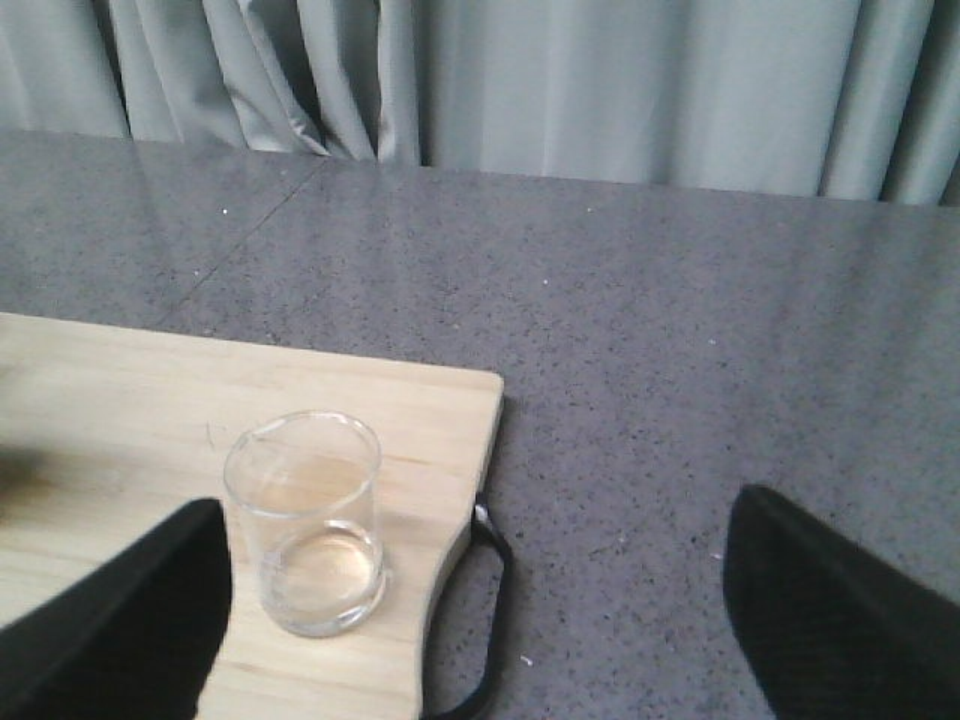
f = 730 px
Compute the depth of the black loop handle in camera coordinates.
Approximately 11.8 inches.
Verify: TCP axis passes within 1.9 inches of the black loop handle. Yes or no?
No
